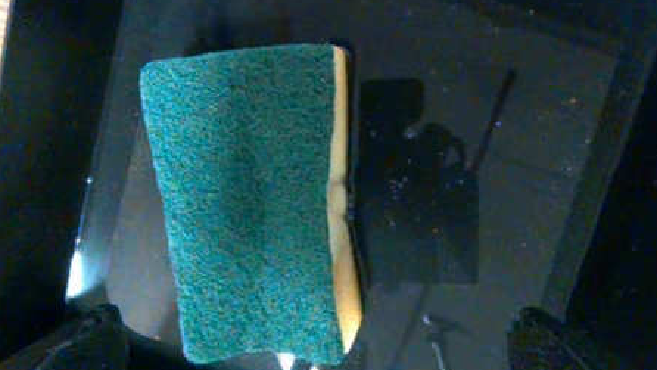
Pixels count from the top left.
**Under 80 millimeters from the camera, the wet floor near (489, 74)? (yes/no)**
No

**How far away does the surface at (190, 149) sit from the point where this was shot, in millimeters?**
134 millimeters

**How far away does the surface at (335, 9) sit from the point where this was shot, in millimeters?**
153 millimeters

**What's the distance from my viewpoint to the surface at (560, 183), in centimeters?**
15.5 centimeters

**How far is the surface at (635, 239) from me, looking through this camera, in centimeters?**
14.0 centimeters

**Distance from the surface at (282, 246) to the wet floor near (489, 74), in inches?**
3.3 inches

